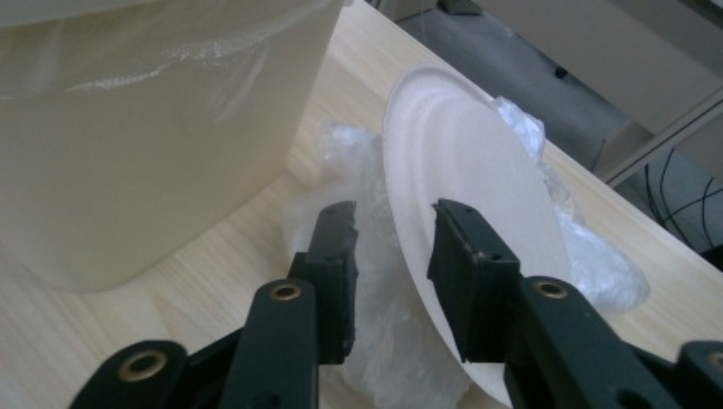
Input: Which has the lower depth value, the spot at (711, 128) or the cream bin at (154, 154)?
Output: cream bin at (154, 154)
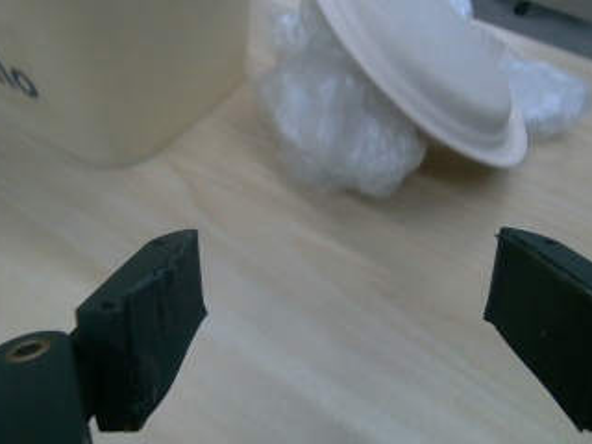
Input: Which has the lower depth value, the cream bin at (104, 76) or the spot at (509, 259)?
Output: spot at (509, 259)
